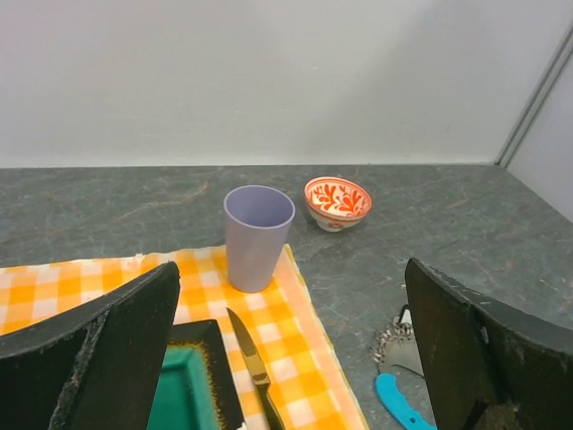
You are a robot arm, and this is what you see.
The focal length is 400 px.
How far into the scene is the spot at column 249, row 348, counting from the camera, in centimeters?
About 46.7 cm

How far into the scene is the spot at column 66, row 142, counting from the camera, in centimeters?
About 69.9 cm

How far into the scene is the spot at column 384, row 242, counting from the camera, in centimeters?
About 67.4 cm

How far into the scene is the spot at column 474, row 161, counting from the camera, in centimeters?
About 102.2 cm

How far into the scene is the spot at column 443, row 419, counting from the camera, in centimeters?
About 11.0 cm

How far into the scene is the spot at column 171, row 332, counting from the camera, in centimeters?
About 44.9 cm

